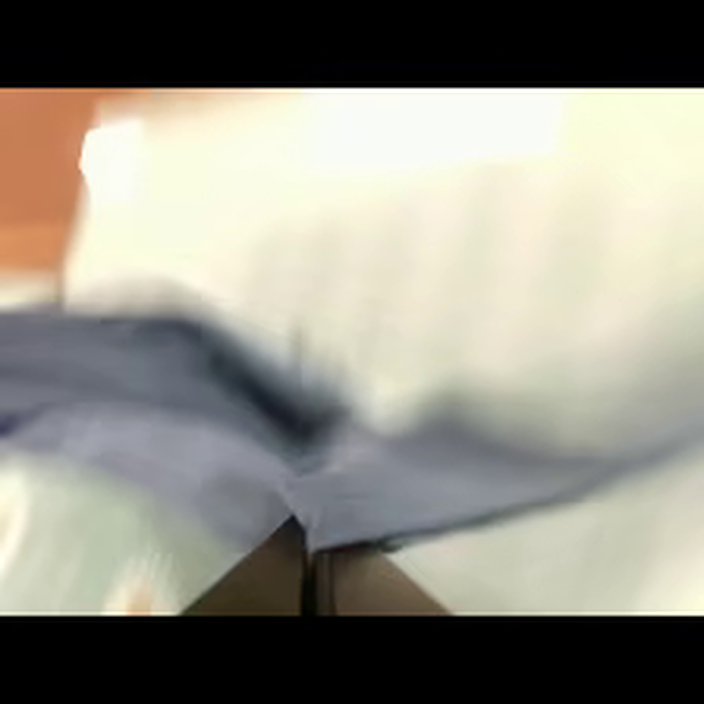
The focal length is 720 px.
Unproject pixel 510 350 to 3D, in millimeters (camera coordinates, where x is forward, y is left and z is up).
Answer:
(452, -129, 26)

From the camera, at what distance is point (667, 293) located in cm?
41.4

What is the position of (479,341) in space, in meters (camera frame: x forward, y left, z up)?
(0.462, -0.111, 0.032)

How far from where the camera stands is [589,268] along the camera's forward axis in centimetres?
43.8

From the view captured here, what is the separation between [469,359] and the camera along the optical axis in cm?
46.0

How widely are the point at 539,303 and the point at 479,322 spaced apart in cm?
3.8

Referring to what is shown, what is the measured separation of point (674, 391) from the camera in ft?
1.34

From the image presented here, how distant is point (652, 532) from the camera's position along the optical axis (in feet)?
1.33

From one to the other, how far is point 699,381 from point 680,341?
0.082 ft

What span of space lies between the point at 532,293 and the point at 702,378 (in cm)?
10.8

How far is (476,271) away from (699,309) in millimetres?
131

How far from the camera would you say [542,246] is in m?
0.45

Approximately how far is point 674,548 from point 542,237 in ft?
0.65

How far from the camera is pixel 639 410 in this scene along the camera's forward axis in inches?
16.36

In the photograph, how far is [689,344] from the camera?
40.6 centimetres

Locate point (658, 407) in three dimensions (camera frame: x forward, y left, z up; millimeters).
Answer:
(411, -201, -9)

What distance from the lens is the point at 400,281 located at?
0.49 meters

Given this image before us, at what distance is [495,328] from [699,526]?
0.528ft
